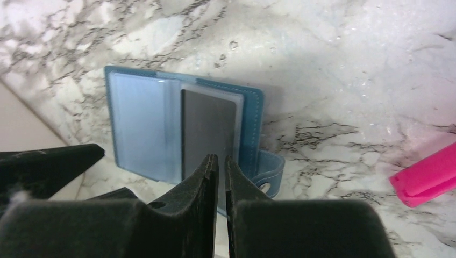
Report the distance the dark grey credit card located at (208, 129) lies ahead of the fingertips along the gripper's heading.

3.0 centimetres

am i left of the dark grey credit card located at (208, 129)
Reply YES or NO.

NO

